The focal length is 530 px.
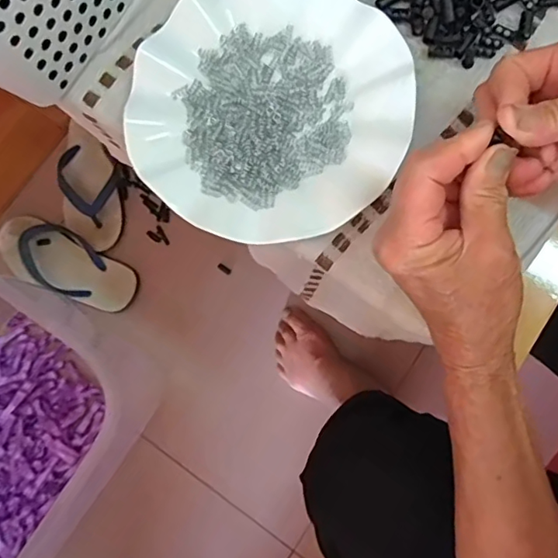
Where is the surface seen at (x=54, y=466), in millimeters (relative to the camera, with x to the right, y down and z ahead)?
(-319, 267, 840)

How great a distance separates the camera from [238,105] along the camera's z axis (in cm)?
35.6

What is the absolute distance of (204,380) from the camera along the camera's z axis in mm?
850

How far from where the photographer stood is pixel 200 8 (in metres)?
0.361

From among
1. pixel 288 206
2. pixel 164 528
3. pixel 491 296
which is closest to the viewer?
pixel 491 296

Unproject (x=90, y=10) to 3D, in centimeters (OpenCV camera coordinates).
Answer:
(-12.2, -17.7, 35.0)

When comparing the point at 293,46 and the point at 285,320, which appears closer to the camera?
the point at 293,46

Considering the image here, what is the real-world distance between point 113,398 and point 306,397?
298mm

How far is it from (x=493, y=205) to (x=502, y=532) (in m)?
0.179

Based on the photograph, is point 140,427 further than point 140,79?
Yes

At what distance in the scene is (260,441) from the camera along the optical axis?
83.8 centimetres

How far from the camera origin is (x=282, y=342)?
82.3cm

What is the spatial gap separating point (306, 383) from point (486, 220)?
57.8 cm

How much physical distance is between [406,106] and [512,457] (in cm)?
21.8

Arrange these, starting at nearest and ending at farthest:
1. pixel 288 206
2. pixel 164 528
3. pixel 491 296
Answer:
pixel 491 296
pixel 288 206
pixel 164 528

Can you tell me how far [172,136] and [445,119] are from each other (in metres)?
0.186

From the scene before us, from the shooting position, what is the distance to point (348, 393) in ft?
2.427

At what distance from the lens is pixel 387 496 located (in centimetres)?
38.2

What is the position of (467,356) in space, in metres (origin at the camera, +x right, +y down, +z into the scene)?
(0.101, 0.041, 0.279)

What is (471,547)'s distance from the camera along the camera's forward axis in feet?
1.001

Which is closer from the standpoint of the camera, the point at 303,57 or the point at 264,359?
the point at 303,57

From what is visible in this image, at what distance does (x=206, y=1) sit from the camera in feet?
1.180
